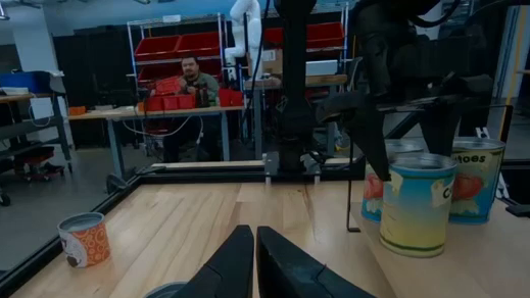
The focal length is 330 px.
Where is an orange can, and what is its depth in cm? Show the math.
Pixel: (83, 234)
Opposite edges: (62, 245), (106, 234)
Size in pixels = √((106 - 62)² + (245 - 234)²) = 45 px
Physical size ≈ 6.3 cm
Depth = focal length · physical size / size in pixels = 330 · 6.3 / 45 = 46.2 cm
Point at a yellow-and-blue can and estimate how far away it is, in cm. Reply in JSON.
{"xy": [398, 146], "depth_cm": 42.4}
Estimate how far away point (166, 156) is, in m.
3.52
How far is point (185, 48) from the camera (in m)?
3.62
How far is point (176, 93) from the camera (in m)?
3.10
